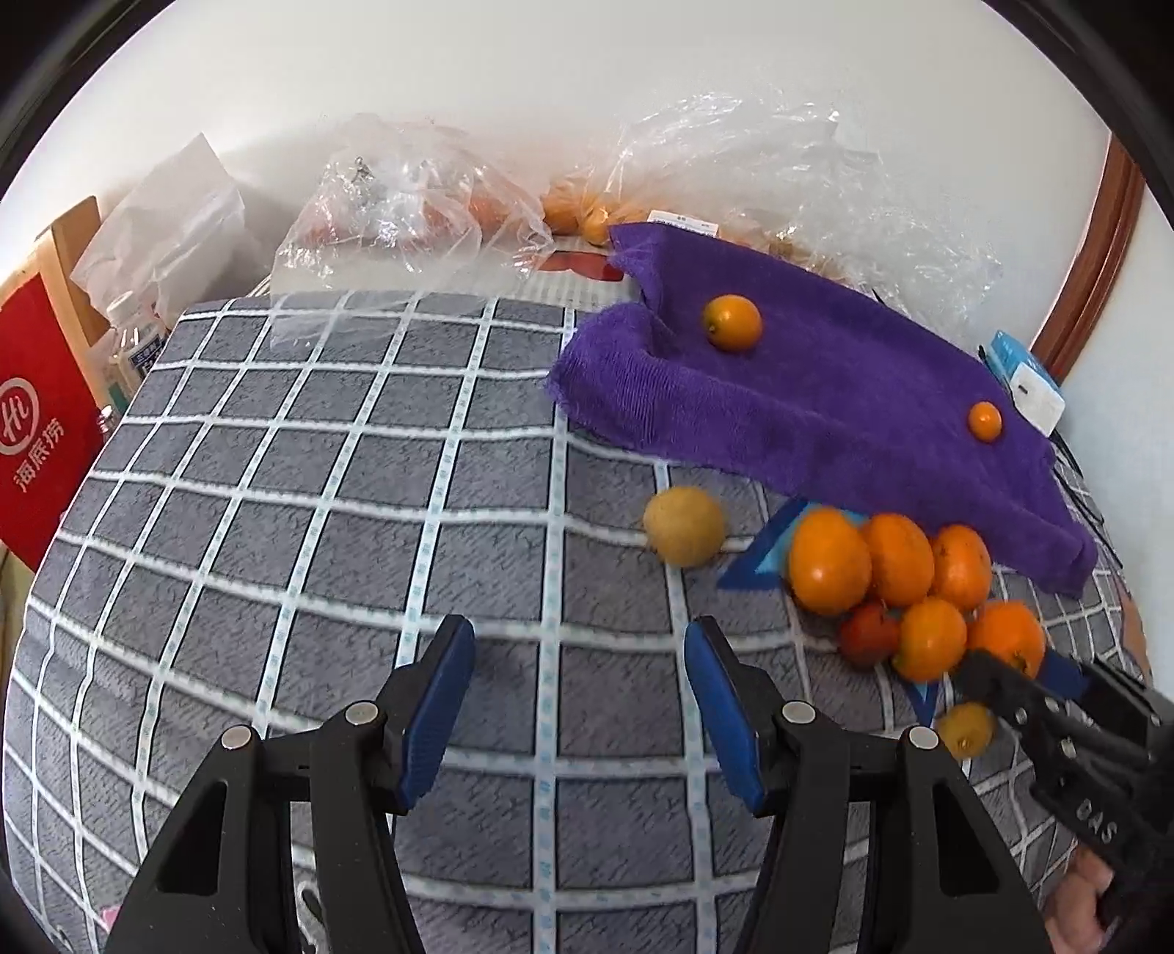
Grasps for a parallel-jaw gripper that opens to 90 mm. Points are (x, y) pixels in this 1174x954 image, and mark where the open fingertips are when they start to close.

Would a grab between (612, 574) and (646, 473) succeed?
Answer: No

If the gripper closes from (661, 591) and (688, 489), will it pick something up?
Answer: Yes

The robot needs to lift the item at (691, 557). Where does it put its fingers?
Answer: [[622, 531], [729, 531]]

